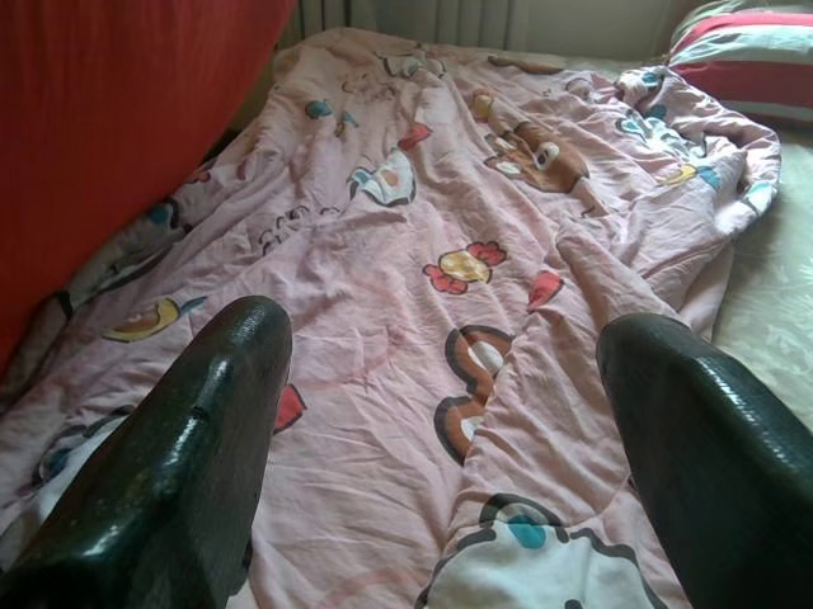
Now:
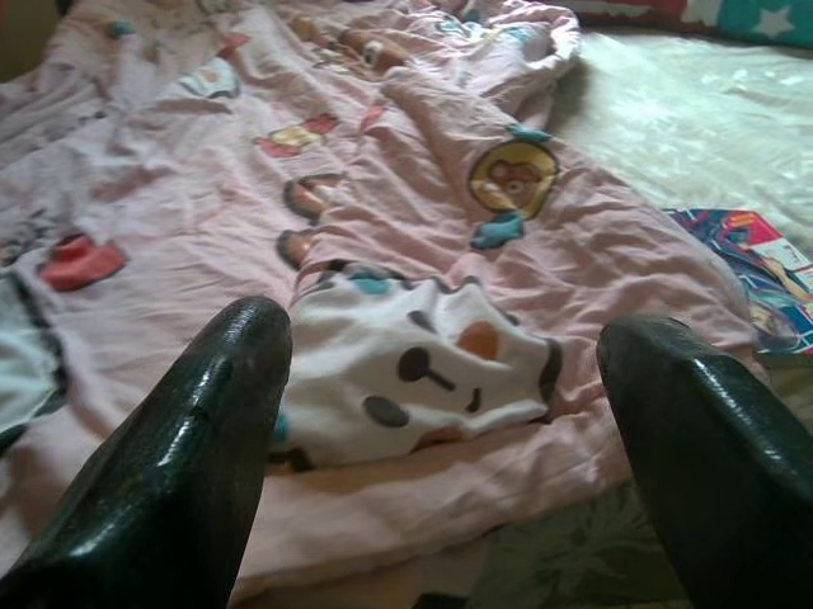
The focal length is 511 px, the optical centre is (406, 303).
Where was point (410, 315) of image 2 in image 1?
[567, 603]
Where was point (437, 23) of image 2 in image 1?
[619, 120]
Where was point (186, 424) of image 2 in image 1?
on the gripper
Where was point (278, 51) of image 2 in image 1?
[457, 148]
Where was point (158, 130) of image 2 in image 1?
[341, 249]
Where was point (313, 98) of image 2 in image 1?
[485, 220]
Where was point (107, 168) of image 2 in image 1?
[298, 299]
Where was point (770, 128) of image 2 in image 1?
out of view
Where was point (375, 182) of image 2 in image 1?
[542, 380]
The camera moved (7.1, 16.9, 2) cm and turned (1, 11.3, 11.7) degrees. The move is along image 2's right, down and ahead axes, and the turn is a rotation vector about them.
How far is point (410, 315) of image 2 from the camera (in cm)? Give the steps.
Match in image 1: (567, 603)
Lens distortion: small
With the camera's turn undone = (567, 603) rotated by (-1, -11.3, -11.7) degrees = (518, 572)
Disparity in y = 572 − 315 = 257 px
Pixels from centre = 572 − 303 = 269 px
Depth = (focal length × move down − pixels from centre × move ahead) ÷ disparity = (511 × 16.9 − 269 × 2) ÷ 257 = (8635.9 − 538) ÷ 257 = 8097.9 ÷ 257 = 31.5 cm
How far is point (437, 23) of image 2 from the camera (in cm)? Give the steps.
Match in image 1: (619, 120)
Lens distortion: small
With the camera's turn undone = (619, 120) rotated by (-1, -11.3, -11.7) degrees = (471, 112)
Disparity in y = 112 − 23 = 89 px
Pixels from centre = 112 − 303 = -191 px
Depth = (focal length × move down − pixels from centre × move ahead) ÷ disparity = (511 × 16.9 − (-191) × 2) ÷ 89 = (8635.9 − (-382)) ÷ 89 = 9017.9 ÷ 89 = 101.3 cm
